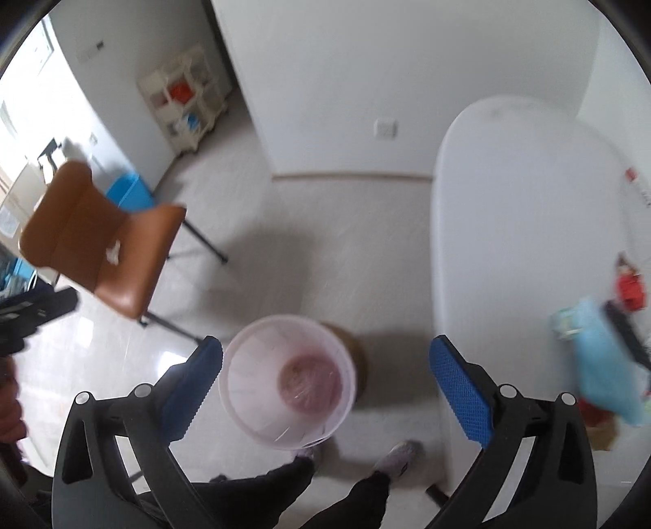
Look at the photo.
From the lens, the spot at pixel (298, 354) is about 0.612 m away.
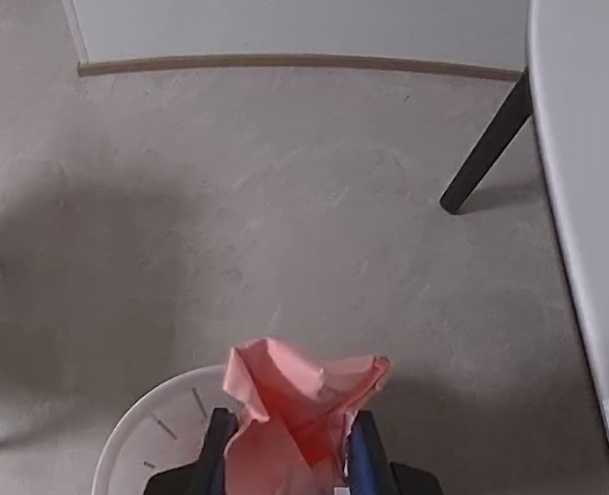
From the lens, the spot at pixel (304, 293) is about 1.070 m away.
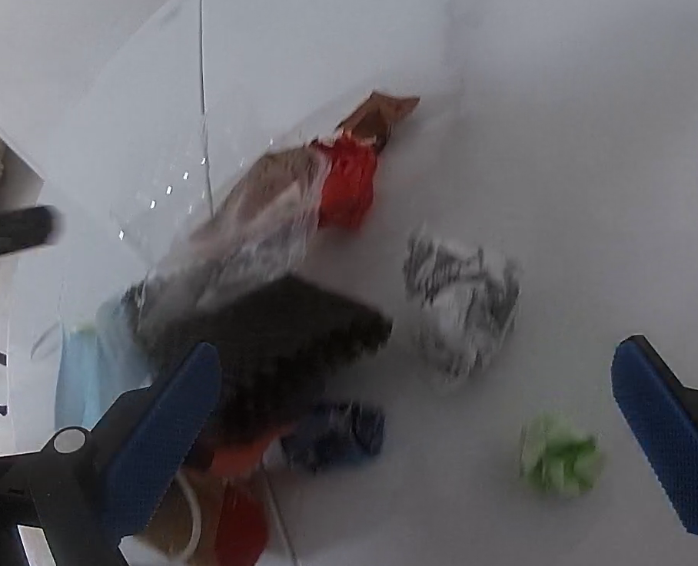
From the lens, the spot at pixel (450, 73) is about 0.314 m away.
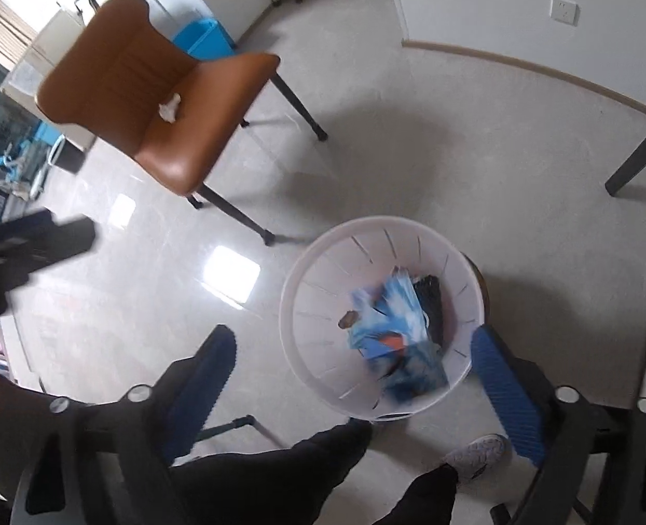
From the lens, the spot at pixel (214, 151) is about 0.699 m away.
